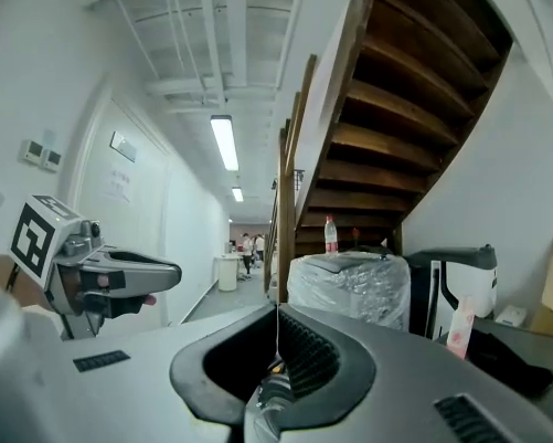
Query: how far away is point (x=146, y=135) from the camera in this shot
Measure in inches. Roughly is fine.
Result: 45 in
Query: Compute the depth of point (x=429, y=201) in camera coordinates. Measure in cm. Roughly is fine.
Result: 129 cm
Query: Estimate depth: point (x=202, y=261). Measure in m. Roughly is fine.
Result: 2.87 m
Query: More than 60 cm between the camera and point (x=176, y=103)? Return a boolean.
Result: true
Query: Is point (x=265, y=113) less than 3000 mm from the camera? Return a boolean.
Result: true
